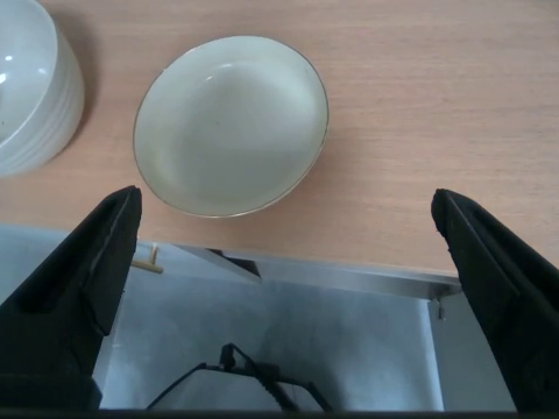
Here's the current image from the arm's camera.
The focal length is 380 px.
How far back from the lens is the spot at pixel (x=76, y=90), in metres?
0.279 m.

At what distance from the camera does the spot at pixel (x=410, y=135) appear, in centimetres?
26.5 cm.

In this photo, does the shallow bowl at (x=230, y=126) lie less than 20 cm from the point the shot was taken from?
No.

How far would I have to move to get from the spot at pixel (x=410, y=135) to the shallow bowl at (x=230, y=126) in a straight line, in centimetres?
13.0 cm.

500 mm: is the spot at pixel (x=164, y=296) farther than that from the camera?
Yes.

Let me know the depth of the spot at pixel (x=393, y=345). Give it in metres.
0.926 m.

